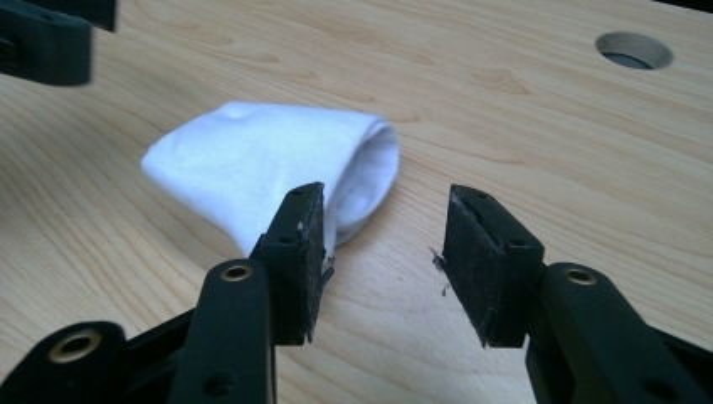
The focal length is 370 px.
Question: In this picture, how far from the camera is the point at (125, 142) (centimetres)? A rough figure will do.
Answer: 22

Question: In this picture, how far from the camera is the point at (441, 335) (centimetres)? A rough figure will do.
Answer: 15

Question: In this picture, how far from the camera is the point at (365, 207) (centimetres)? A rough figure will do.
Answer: 17

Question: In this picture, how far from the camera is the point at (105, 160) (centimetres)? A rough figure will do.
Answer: 21

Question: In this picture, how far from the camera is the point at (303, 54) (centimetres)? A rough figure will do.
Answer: 27

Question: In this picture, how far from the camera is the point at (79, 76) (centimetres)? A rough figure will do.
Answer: 13

